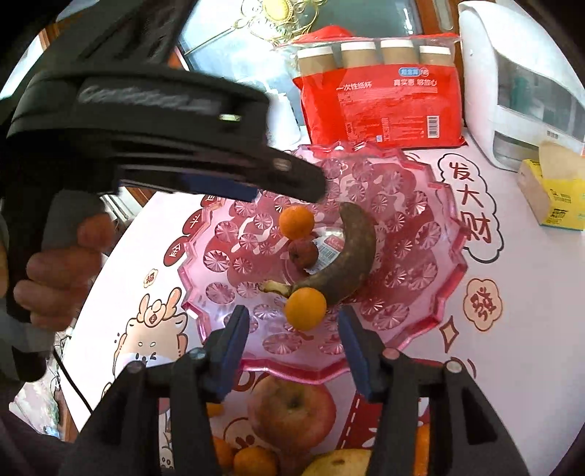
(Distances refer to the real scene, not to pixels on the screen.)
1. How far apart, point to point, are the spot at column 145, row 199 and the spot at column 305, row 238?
1267 millimetres
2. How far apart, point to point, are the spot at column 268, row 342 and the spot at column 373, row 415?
110 millimetres
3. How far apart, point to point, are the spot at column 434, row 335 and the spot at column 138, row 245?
548 millimetres
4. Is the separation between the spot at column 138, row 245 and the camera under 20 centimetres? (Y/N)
N
